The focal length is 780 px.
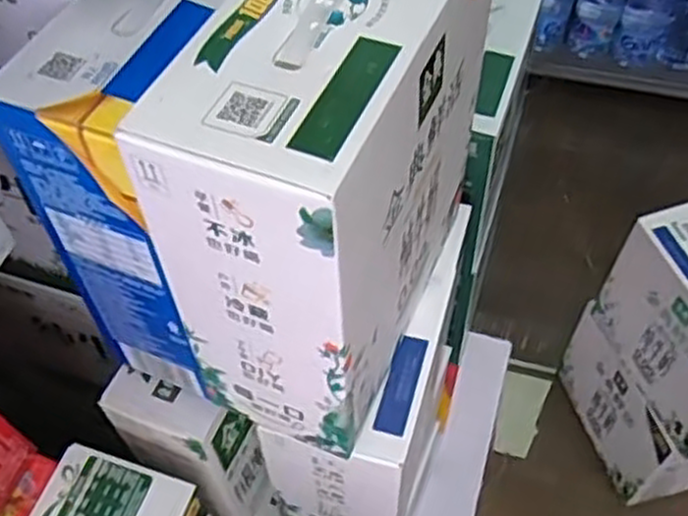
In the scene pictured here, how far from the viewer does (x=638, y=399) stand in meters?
1.174

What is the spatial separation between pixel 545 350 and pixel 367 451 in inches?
54.48

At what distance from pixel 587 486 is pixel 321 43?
114.1 centimetres

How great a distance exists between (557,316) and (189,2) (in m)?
1.381

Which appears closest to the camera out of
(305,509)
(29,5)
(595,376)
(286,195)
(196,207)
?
(286,195)

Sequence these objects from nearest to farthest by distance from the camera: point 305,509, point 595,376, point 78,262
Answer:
point 78,262, point 305,509, point 595,376

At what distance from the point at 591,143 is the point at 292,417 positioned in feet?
4.428

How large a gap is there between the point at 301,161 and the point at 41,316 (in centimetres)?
61.4

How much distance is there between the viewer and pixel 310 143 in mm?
366

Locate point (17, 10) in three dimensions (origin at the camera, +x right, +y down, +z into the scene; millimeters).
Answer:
(-214, -162, 494)

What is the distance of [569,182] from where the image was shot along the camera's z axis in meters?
1.721

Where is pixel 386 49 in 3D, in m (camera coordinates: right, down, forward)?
(0.022, -0.110, 0.408)

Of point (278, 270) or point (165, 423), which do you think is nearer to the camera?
point (278, 270)

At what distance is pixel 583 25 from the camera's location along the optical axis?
1.711 meters

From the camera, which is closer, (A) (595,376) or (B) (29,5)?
(B) (29,5)

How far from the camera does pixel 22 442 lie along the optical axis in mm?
671

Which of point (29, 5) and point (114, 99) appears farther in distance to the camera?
point (29, 5)

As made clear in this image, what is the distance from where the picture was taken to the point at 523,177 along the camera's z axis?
1732 millimetres

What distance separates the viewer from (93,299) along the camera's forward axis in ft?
1.885

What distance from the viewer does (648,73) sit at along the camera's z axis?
172.3 cm

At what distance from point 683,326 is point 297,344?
718 millimetres

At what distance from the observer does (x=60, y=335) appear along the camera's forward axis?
89.5cm

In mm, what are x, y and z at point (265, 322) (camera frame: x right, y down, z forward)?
(-47, 39, 468)
